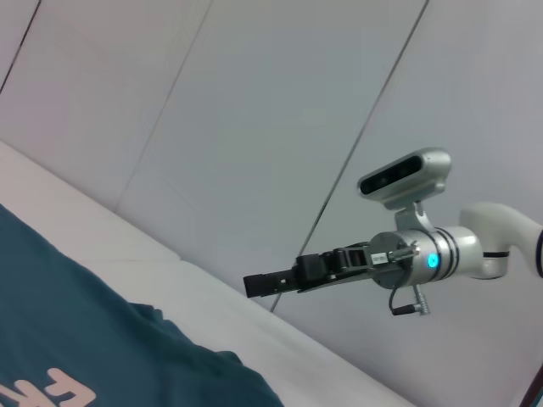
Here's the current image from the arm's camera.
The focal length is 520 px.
sensor-to-pixel (364, 229) distance: 859 millimetres
sensor-to-pixel (112, 212) distance: 1024 millimetres
sensor-to-pixel (464, 198) distance: 805 millimetres
sensor-to-pixel (327, 296) distance: 879 millimetres
